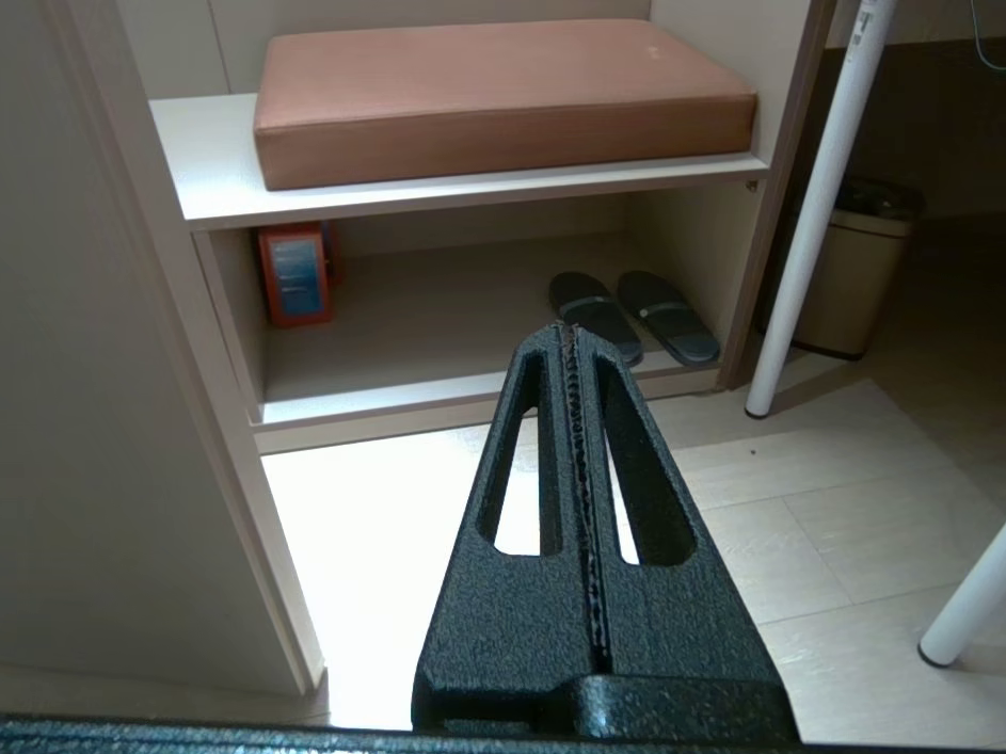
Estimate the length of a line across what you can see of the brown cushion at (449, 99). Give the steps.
Physical span ≈ 69.6 cm
Endpoints: (255, 114), (740, 77)
Span in the image = sqrt((740 - 255)^2 + (114 - 77)^2) = 486 px
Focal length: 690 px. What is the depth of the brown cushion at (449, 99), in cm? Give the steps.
Depth = focal length * physical span / span in the image = 690 * 69.6 / 486 = 98.8 cm
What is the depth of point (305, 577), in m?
0.974
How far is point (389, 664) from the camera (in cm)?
88.0
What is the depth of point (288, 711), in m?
0.812
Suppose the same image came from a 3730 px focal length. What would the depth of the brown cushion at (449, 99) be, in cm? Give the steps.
Depth = focal length * physical span / span in the image = 3730 * 69.6 / 486 = 534.2 cm
